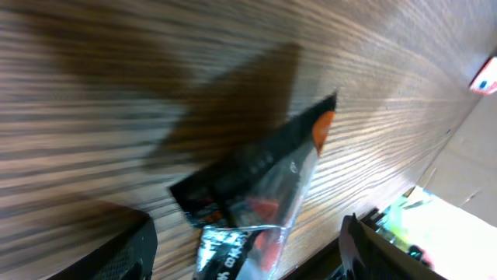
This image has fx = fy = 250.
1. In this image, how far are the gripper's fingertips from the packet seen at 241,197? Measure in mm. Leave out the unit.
18
